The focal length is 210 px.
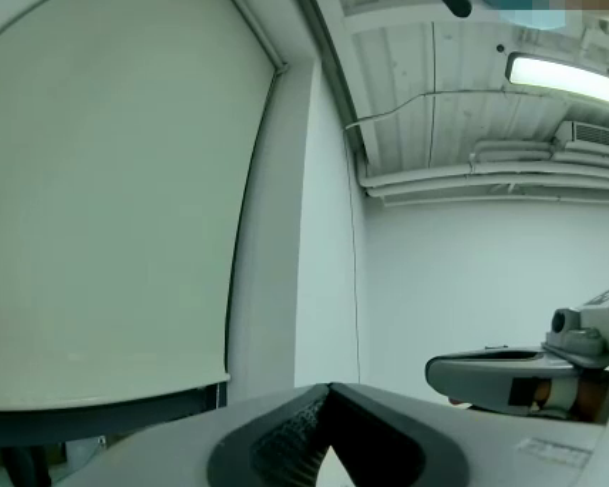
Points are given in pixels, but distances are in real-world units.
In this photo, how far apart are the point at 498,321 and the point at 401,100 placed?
6.153 ft

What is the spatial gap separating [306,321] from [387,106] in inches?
64.40

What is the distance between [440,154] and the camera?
172.0 cm

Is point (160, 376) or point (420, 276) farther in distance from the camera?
point (420, 276)

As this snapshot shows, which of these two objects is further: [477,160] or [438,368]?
[477,160]

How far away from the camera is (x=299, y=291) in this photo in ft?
1.767

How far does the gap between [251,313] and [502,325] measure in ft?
6.393

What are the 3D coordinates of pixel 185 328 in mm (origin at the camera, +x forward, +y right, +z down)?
(422, -268, 179)

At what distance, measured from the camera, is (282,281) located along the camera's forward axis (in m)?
0.558

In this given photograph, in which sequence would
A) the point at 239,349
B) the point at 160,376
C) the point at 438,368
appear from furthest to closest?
1. the point at 239,349
2. the point at 160,376
3. the point at 438,368

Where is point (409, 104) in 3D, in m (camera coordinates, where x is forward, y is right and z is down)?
(1.388, 0.738, -1.051)

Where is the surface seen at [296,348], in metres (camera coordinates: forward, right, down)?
(0.479, -0.022, 0.252)

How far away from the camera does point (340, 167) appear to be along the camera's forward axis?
3.959ft

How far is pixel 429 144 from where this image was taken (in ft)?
5.469

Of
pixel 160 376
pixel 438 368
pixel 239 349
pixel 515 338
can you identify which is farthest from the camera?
pixel 515 338

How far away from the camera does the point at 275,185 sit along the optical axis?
697 millimetres

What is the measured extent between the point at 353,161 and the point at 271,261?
4.695ft

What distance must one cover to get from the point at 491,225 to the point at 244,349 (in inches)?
85.94

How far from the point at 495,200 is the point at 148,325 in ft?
8.288

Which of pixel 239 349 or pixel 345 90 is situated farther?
pixel 345 90

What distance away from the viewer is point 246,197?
737mm

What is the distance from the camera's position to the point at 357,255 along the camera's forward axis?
1407 mm

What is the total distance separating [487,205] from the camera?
5.388 feet
